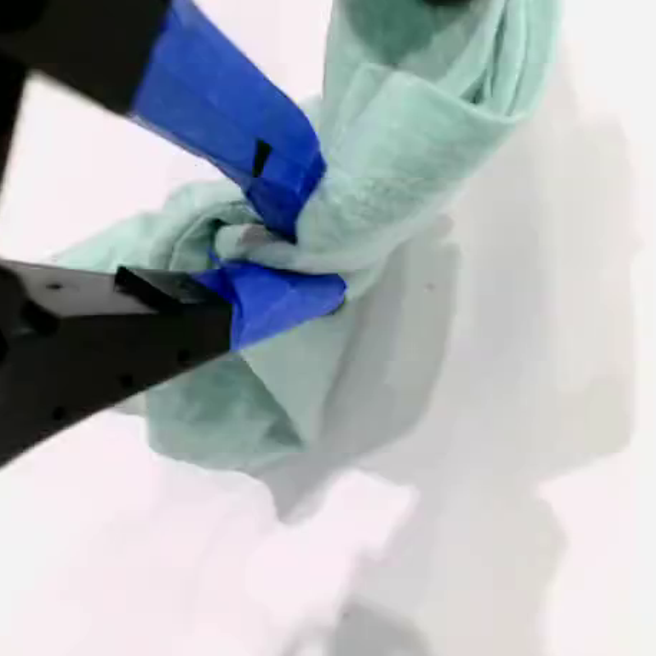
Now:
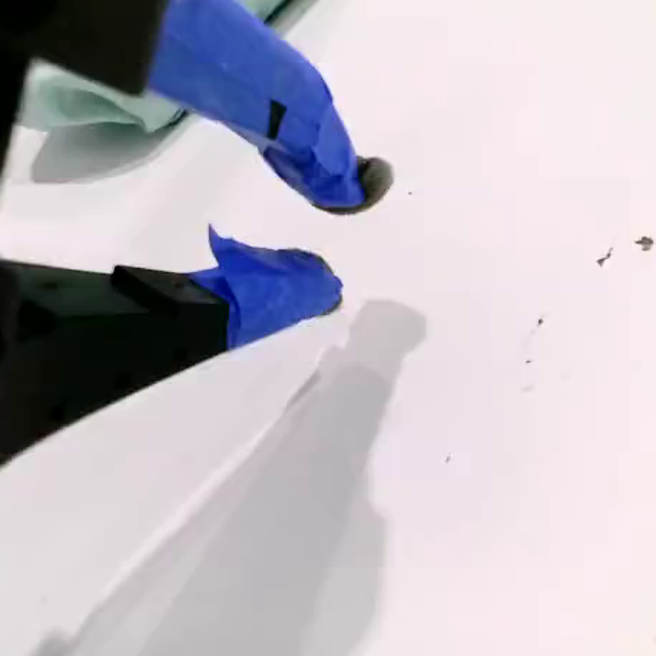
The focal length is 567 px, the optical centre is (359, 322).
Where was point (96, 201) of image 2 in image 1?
[79, 531]
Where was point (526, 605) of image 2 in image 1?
out of view
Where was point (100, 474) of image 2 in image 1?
out of view
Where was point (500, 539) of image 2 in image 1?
out of view
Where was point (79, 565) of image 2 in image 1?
out of view
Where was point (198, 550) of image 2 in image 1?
out of view
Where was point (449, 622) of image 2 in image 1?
out of view
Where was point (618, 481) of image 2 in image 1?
out of view
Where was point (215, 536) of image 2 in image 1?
out of view
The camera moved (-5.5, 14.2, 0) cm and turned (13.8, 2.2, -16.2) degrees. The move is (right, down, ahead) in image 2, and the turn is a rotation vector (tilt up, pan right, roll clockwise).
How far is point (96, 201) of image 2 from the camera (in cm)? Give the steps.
In image 1: (79, 531)
Lens distortion: small
Corrected for the turn = (79, 531) rotated by (-13.8, -2.2, 16.2) degrees = (-57, 602)
Parallax in y = 602 − 201 = 401 px
Pixels from centre = 602 − 322 = 280 px
Depth = (focal length × move down − pixels from centre × move ahead) ÷ parallax = (567 × 14.2 − 280 × 0) ÷ 401 = (8051.4 − 0) ÷ 401 = 8051.4 ÷ 401 = 20.1 cm
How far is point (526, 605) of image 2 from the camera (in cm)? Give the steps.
In image 1: out of view, so can't triangulate
Estimated depth ≈ 7.3 cm
